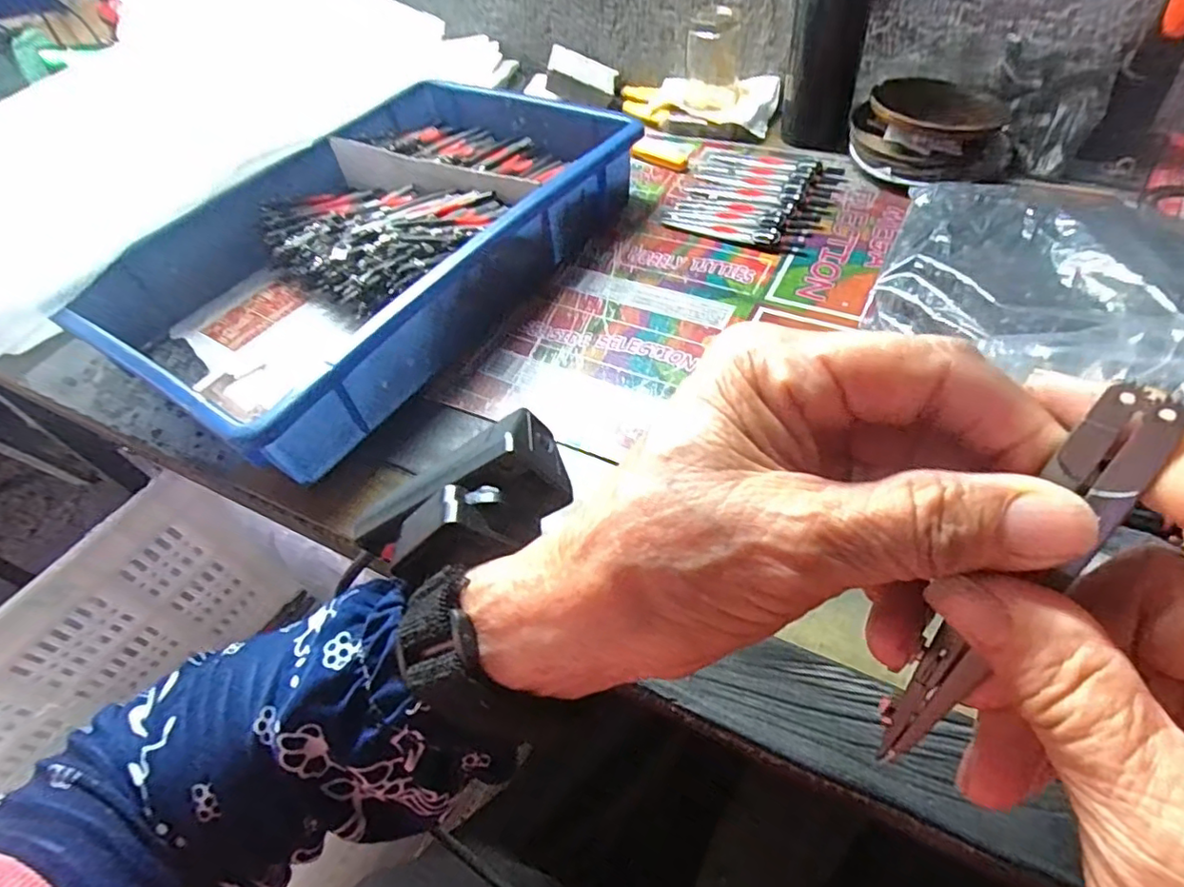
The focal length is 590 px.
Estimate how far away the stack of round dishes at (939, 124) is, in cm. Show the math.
Opposite edges: (848, 141), (1010, 142)
Real size: about 14.9 cm
Size in pixels = sqrt((1010 - 848)^2 + (142 - 141)^2) = 162 px
Depth = focal length * real size / size in pixels = 590 * 14.9 / 162 = 54.3 cm
